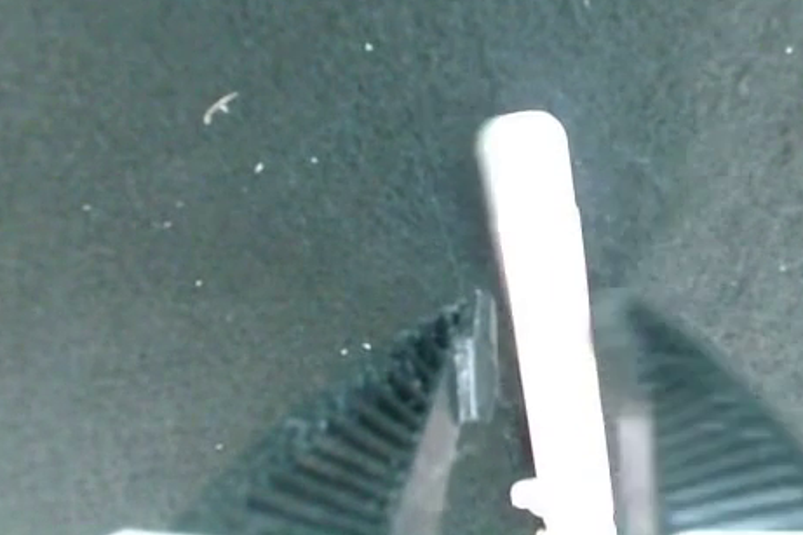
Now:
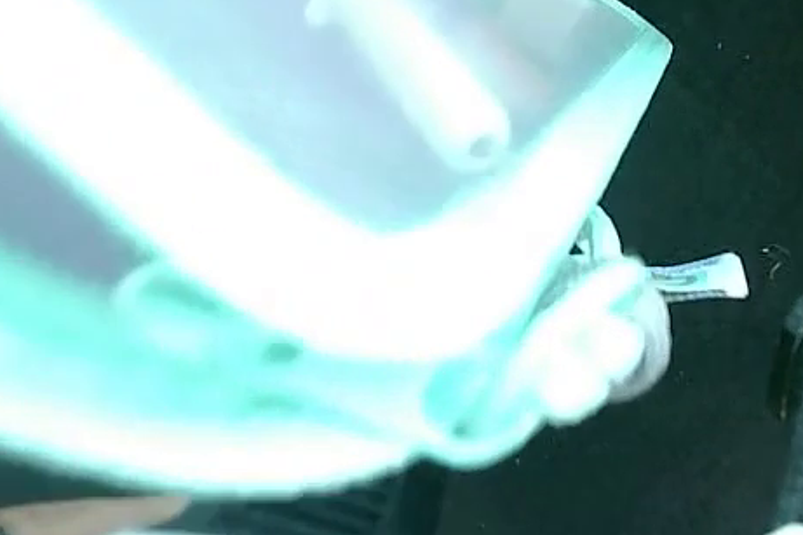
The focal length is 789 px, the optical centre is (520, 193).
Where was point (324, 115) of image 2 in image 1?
out of view
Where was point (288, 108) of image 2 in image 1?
out of view
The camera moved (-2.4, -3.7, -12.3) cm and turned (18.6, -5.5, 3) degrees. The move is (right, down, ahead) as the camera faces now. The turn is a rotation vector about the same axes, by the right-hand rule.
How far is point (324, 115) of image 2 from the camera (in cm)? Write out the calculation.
In image 1: out of view, so can't triangulate
Estimated depth ≈ 21.7 cm
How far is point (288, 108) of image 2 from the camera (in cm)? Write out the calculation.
In image 1: out of view, so can't triangulate
Estimated depth ≈ 21.8 cm
